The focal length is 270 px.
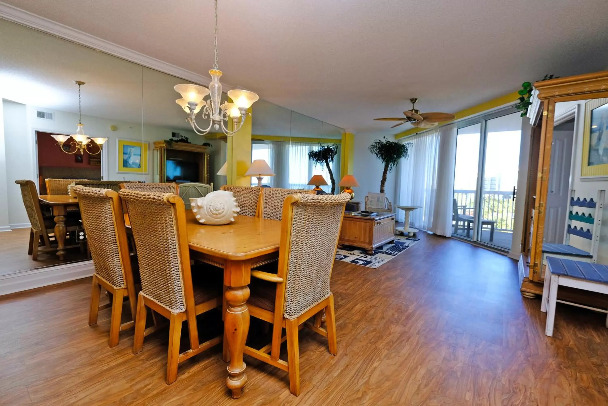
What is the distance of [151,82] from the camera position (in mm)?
3230

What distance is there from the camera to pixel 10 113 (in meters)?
2.52

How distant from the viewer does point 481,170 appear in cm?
476

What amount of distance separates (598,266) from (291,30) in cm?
316

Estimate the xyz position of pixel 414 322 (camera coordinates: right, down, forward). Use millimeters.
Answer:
(847, 915, 2037)

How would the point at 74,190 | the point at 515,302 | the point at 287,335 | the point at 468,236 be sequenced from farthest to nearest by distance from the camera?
the point at 468,236
the point at 515,302
the point at 74,190
the point at 287,335

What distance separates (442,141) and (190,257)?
221 inches

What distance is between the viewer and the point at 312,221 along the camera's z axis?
4.25 feet

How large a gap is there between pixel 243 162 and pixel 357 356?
11.4 feet

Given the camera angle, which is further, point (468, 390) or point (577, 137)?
point (577, 137)

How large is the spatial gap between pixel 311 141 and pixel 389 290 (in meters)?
4.37

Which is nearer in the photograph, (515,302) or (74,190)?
(74,190)

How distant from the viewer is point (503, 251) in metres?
4.21

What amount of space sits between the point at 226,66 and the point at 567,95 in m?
3.43

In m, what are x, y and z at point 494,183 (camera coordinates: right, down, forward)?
(3.26, -0.33, 4.56)

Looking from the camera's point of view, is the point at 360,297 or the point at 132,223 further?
the point at 360,297

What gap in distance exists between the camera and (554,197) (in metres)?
2.49

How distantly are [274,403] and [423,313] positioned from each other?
1449 mm

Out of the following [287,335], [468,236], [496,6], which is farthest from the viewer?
[468,236]

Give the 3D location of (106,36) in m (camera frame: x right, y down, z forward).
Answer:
(-1.95, -1.64, 2.63)

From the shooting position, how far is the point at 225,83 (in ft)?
12.6

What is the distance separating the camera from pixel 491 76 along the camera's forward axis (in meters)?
3.35

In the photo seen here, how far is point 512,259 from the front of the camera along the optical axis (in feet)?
12.8
